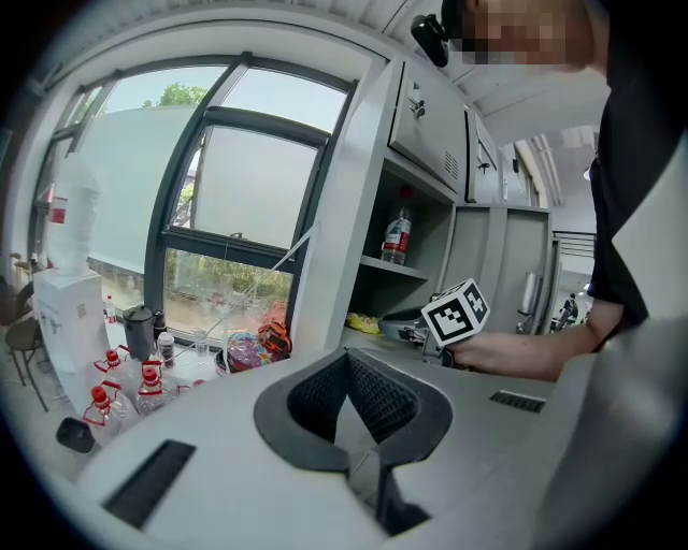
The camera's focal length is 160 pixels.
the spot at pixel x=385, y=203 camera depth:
57.9 cm
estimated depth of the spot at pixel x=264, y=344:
74.9 cm
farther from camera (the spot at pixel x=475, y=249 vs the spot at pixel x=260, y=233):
the spot at pixel x=260, y=233
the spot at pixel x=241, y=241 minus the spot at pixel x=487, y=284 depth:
55.8 cm
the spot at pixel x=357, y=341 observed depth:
39.2 cm
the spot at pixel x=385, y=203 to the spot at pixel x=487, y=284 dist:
43.5 cm
